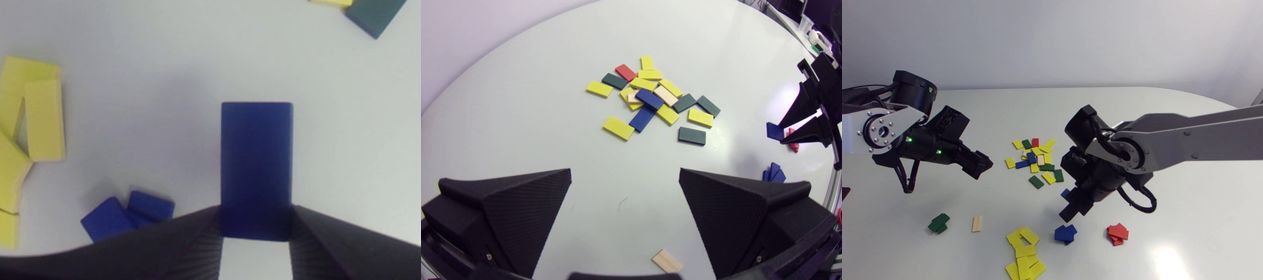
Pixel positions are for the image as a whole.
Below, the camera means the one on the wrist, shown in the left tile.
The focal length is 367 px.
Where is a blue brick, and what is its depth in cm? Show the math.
Pixel: (256, 160)
Edge pixels: (255, 239), (257, 102)
Apparent span = sqrt((257 - 255)**2 + (239 - 102)**2) = 137 px
Real span ~ 4.7 cm
Depth = focal length * real span / apparent span = 367 * 4.7 / 137 = 12.6 cm
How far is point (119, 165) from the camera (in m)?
0.17
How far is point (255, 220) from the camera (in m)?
0.12
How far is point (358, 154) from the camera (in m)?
0.17
